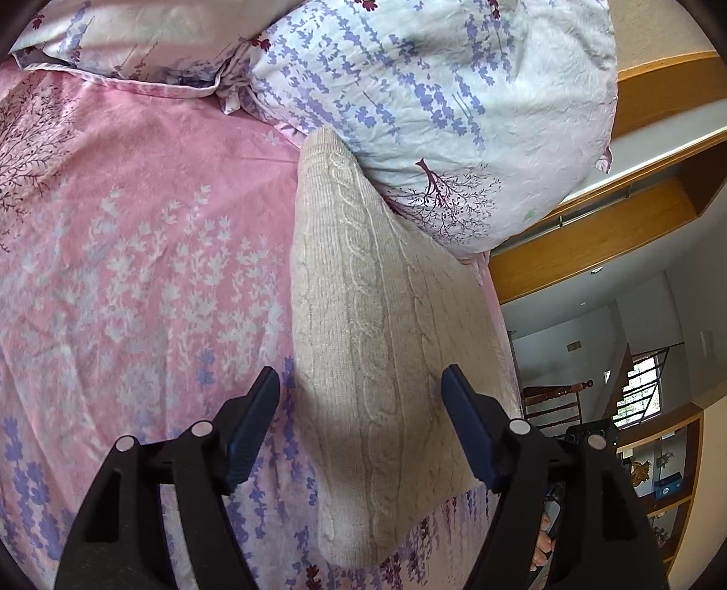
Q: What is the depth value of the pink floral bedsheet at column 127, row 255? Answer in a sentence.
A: The estimated depth of the pink floral bedsheet at column 127, row 255 from the camera is 91 mm.
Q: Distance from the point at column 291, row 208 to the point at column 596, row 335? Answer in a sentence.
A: Between the point at column 596, row 335 and the point at column 291, row 208, the distance is 4052 mm.
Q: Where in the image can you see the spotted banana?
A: I can't tell, because I don't see any spotted banana.
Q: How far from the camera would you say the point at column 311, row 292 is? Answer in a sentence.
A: The point at column 311, row 292 lies at roughly 132 mm from the camera.
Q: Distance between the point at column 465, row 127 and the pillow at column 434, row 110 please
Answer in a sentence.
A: The point at column 465, row 127 and the pillow at column 434, row 110 sit about 32 mm from each other.
